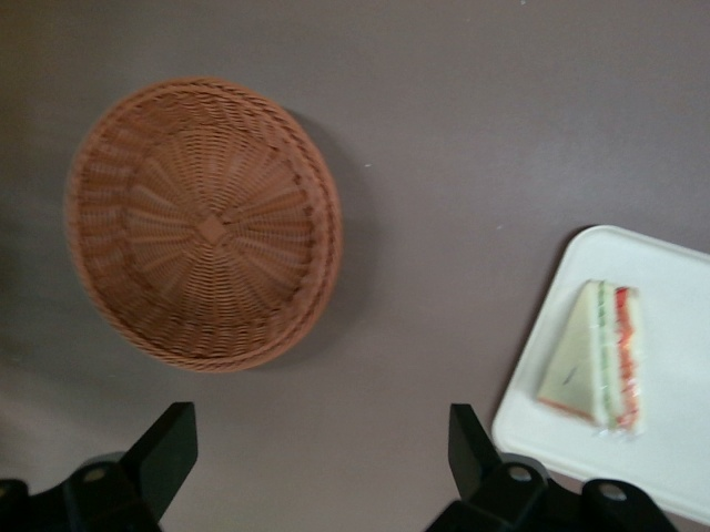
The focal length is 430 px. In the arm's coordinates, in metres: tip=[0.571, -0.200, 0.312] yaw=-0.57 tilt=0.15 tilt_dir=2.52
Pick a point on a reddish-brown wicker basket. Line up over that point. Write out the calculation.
Reddish-brown wicker basket: pixel (203, 207)
Spot straight below the gripper: (387, 275)
Error right in the image ≈ -0.195 m
Error up in the image ≈ 0.075 m
Image right, in the arm's axes = (cos(yaw), sin(yaw)) = (cos(-0.57), sin(-0.57)) = (0.842, -0.540)
Image up, in the arm's axes = (-sin(yaw), cos(yaw)) = (0.540, 0.842)
Move = error right · image right + error up · image up = -0.195 · (0.842, -0.540) + 0.075 · (0.540, 0.842) = (-0.124, 0.168) m
Goal = tip + move = (0.571, -0.200) + (-0.124, 0.168) = (0.447, -0.032) m
Length of the move = √((-0.124)² + 0.168²) = 0.209 m
Lined up to begin with (within 0.02 m)? 0.209 ≥ 0.02, so no
